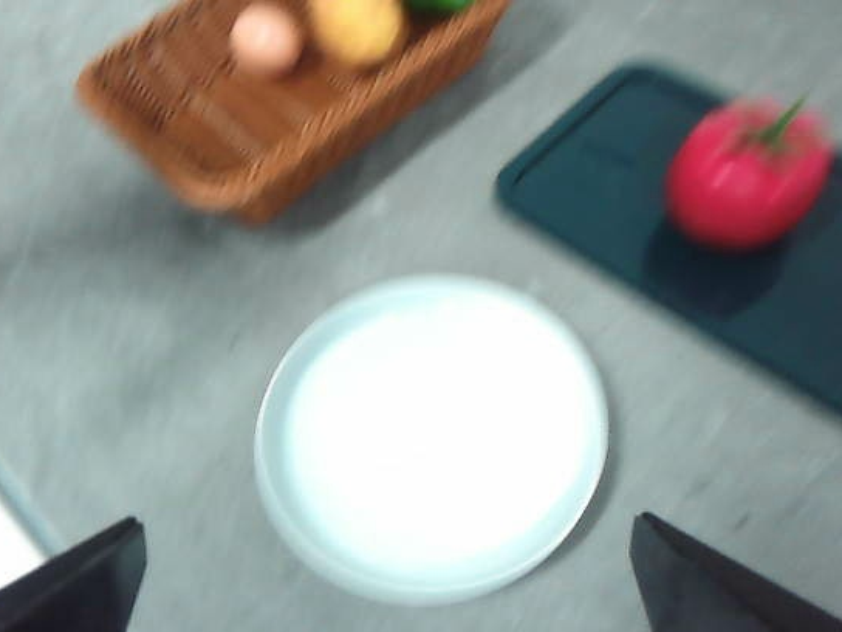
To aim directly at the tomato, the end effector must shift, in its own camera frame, up.
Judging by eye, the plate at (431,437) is 38.5 centimeters from the camera.
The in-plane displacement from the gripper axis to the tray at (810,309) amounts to 23.1 centimeters to the right and 3.6 centimeters down.
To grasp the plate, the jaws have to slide right.
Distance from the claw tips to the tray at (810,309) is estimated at 35.4 centimeters.
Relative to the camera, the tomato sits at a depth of 36.1 centimeters.
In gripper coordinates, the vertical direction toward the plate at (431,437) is down.
